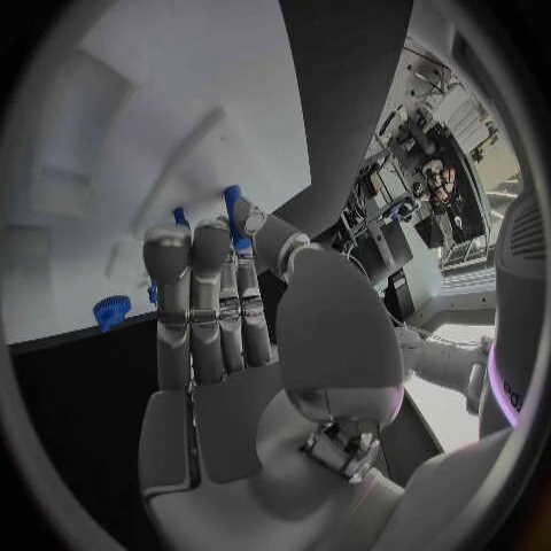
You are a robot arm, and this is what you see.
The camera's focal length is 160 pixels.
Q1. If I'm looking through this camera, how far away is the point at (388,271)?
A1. around 106.3 centimetres

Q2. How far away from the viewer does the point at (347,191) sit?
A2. around 31.7 centimetres

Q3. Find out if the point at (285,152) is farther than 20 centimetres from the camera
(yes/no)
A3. no

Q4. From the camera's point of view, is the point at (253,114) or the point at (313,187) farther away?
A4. the point at (313,187)

